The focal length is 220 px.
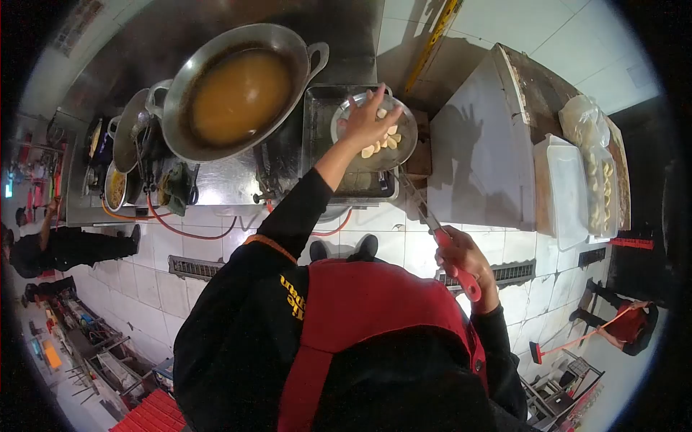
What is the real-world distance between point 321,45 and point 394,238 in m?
1.160

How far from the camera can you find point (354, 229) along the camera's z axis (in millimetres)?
1330

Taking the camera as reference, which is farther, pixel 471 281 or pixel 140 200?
pixel 140 200

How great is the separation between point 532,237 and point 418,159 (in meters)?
1.293

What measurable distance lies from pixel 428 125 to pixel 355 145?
0.974m

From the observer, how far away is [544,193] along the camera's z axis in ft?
1.140

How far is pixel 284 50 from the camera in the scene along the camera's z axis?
1.538ft

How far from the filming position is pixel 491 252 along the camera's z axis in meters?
1.351

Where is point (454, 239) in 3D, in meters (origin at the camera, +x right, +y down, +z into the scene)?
(0.208, 0.042, 0.372)

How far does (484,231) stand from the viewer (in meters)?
1.331

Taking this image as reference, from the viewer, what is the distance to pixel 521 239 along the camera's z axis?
131.6 cm

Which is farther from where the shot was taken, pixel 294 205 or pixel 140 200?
pixel 140 200

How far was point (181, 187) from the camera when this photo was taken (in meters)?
0.669

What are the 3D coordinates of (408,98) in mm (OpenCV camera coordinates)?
(392, -693, 1119)

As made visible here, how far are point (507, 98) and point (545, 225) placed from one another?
36.0cm

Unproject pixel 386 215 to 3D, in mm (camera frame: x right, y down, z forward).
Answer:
(271, -8, 1317)

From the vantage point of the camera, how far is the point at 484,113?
1.837 ft

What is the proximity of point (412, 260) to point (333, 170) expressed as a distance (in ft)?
3.772

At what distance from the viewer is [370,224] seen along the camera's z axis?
4.314 ft

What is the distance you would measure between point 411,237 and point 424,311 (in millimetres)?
1235
